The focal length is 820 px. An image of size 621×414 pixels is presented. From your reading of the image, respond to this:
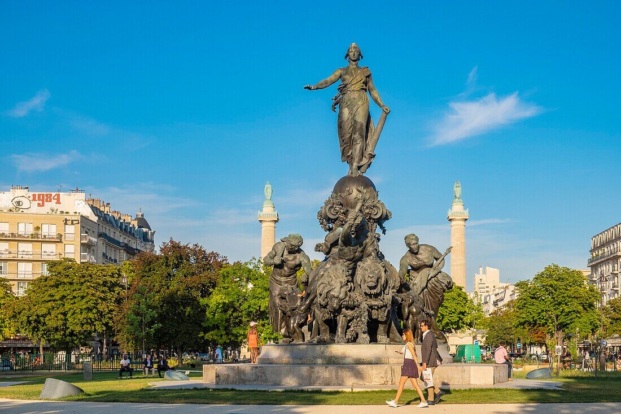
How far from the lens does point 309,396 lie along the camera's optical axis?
16.8m

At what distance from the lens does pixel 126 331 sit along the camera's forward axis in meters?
57.2

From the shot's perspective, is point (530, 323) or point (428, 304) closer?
point (428, 304)

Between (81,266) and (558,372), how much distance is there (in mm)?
42538

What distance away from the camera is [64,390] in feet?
62.6

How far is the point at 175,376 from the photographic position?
27.1 m

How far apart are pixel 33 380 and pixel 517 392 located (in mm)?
20456

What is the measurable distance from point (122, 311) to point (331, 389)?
154 feet

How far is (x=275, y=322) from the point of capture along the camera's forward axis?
22.9 m

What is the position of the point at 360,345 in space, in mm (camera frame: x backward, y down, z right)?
(-19750, 3336, 1200)

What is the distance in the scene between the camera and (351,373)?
60.4 ft

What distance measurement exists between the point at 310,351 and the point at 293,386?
69.8 inches

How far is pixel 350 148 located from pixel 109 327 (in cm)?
4674

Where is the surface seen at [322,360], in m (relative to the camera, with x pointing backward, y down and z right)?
(-19.72, 3.67, 0.28)

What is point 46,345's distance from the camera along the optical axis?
3044 inches

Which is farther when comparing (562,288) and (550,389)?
(562,288)

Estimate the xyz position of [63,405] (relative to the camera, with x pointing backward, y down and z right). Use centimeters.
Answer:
(-1675, 405, -503)

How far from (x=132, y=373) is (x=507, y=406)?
90.6 ft

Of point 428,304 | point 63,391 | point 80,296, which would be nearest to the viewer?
point 63,391

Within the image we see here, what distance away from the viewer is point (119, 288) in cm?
6819

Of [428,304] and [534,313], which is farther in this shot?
[534,313]

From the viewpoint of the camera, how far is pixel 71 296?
205 feet

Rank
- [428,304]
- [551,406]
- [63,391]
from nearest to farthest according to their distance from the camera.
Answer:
[551,406] < [63,391] < [428,304]
